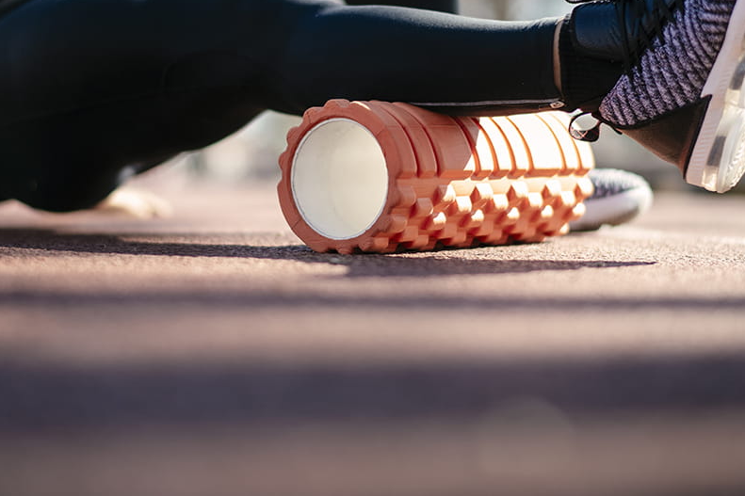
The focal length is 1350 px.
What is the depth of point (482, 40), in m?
1.169
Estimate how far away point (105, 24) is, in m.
1.299
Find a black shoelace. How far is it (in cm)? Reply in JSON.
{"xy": [642, 8], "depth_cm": 112.9}
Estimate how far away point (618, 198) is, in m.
1.600
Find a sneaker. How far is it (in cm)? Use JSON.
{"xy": [703, 29], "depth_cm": 109.4}
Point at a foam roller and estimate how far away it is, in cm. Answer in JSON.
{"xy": [429, 177], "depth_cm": 121.5}
